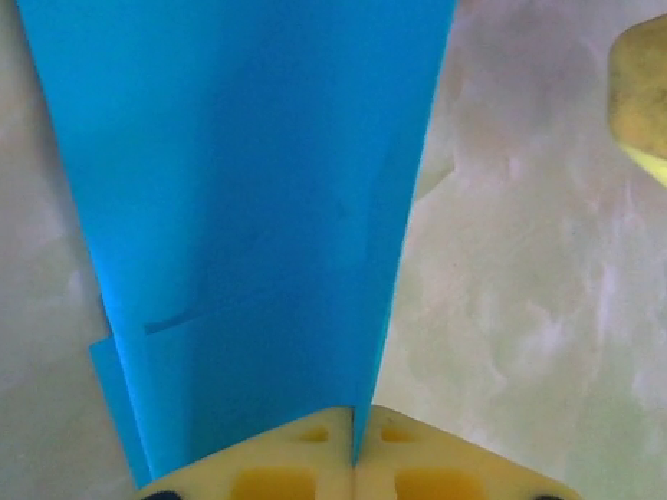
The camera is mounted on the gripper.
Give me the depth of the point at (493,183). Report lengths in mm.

137 mm.

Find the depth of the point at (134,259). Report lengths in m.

0.083 m.

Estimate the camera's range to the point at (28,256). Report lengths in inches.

3.1 in.

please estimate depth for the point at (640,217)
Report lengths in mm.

179 mm.

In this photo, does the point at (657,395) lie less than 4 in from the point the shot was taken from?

No.

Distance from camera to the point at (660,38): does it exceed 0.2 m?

No.

